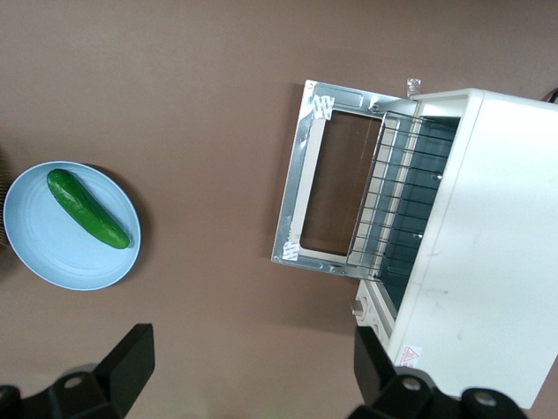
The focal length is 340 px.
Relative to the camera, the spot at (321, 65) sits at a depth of 511 mm.
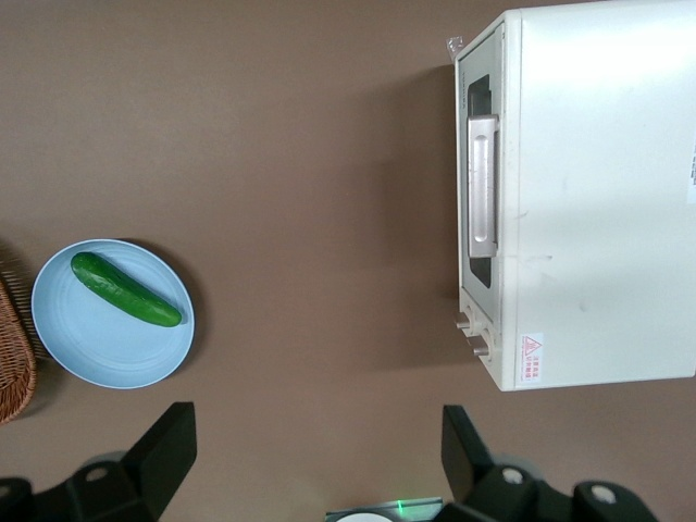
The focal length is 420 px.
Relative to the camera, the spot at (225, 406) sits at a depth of 659 mm.
